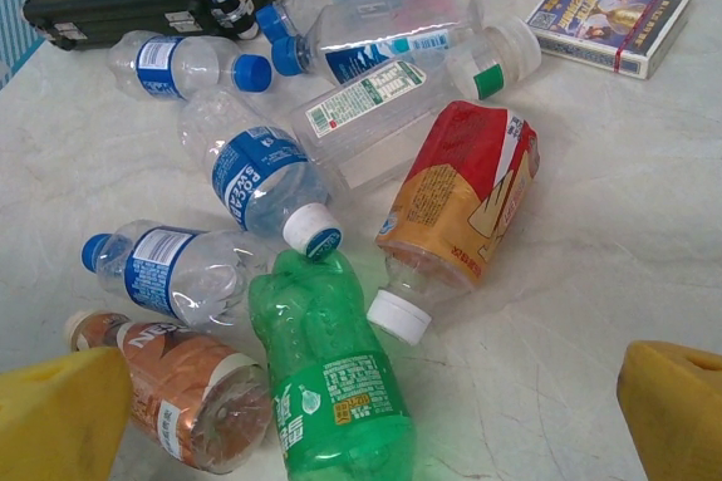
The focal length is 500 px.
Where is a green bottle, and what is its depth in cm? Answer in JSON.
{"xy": [344, 428], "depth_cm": 20.5}
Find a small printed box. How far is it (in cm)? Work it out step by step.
Pixel: (618, 28)
Edges: (539, 6), (673, 39)
Size in pixels = sqrt((673 - 539)^2 + (39 - 6)^2) = 138 px
Actual size: about 8.9 cm
Distance = focal length * actual size / size in pixels = 500 * 8.9 / 138 = 32.2 cm
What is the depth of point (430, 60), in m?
0.307
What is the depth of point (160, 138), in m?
0.445
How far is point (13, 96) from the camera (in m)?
0.585
